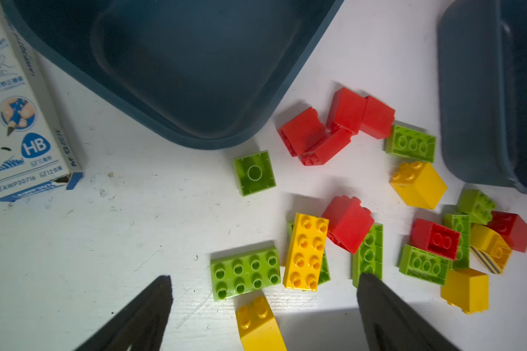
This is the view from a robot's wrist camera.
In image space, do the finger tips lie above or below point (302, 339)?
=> In the frame, the finger tips are above point (302, 339).
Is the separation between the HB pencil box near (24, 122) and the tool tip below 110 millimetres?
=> Nope.
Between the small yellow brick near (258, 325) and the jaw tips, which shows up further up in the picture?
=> In the picture, the jaw tips appear further up.
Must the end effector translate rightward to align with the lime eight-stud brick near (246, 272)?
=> Nope.
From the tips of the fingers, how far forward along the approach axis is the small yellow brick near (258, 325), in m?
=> Around 0.04 metres to go.
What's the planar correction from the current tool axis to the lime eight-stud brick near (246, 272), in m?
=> It's 0.02 metres left and 0.08 metres down in the gripper's frame.
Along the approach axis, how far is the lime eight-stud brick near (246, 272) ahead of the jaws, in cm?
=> Around 7 centimetres forward.
